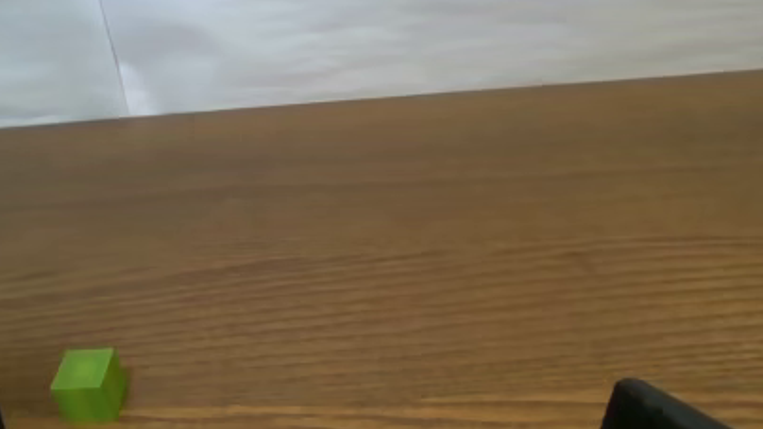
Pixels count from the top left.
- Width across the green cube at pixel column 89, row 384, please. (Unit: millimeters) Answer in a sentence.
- Measured across, the green cube at pixel column 89, row 384 comes to 36 millimeters.
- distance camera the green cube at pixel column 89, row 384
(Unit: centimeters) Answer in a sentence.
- The z-distance from the camera to the green cube at pixel column 89, row 384 is 30.4 centimeters.
